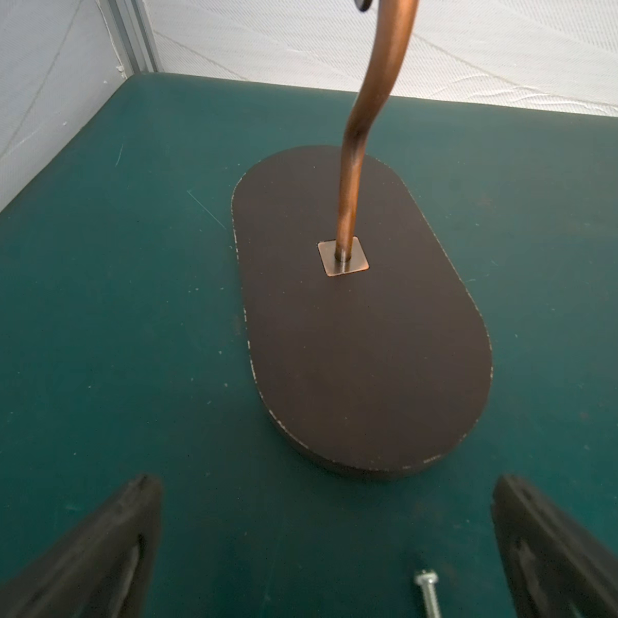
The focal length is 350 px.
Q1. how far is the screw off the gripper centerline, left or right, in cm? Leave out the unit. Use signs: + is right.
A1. 4

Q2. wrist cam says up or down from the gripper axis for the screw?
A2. down

